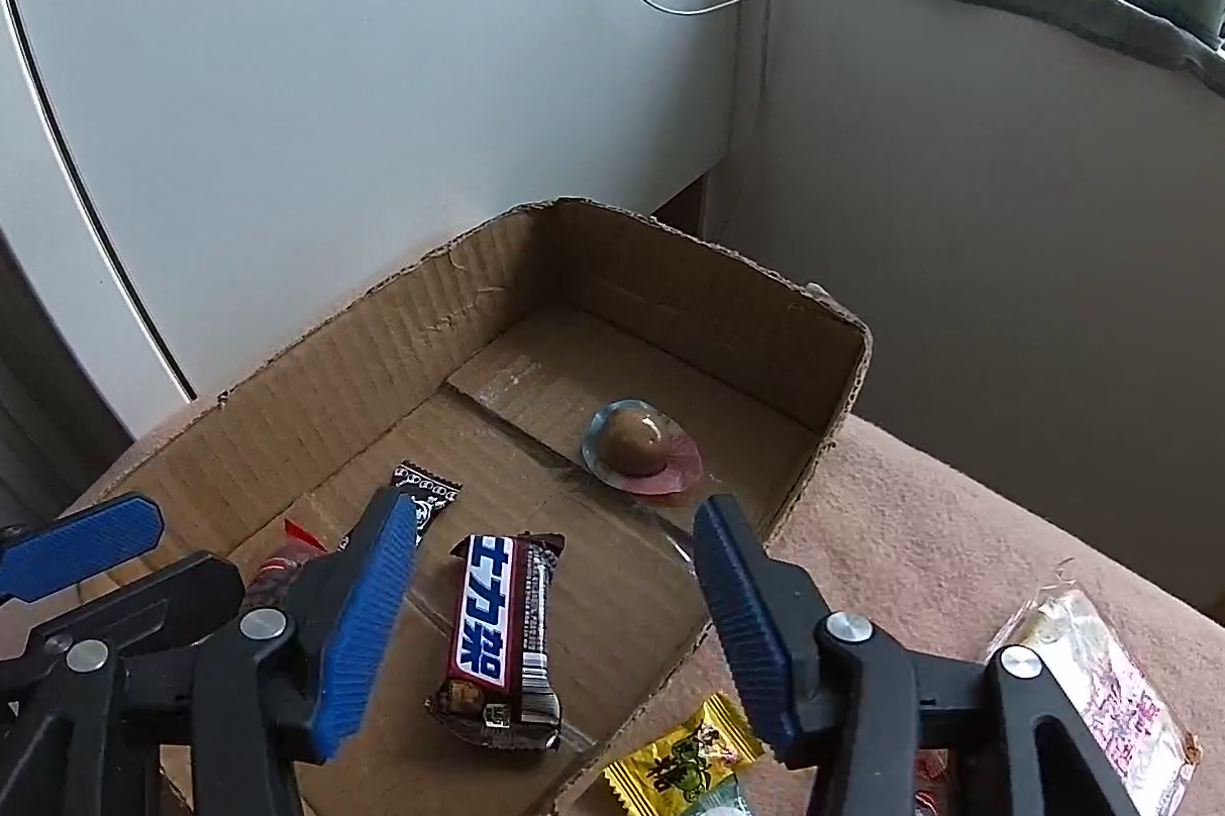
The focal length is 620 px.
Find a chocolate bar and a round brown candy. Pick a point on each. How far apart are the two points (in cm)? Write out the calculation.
Chocolate bar: at (501, 643), depth ≈ 17.5 cm
Round brown candy: at (639, 448), depth ≈ 23.2 cm
Gap across the image ≈ 7.1 cm
Depth gap = 23.2 − 17.5 = 5.7 cm
Total distance = √(gap across the image² + depth gap²) = √(7.1² + 5.7²) = 9.1 cm
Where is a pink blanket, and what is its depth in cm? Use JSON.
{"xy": [1001, 537], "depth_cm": 20.6}
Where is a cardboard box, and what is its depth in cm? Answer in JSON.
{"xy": [385, 355], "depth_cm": 25.6}
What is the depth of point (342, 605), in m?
0.081
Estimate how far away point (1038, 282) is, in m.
0.501
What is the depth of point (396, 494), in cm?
11.2
